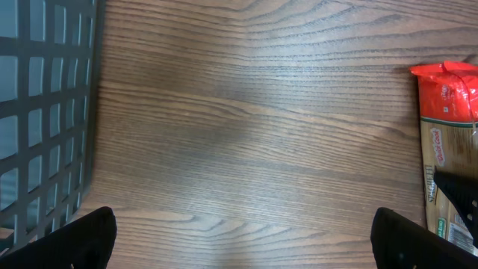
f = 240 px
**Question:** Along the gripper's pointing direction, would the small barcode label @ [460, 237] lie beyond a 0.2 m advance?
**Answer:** nope

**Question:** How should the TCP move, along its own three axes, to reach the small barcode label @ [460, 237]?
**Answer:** right 25.4 cm, down 15.6 cm, forward 12.7 cm

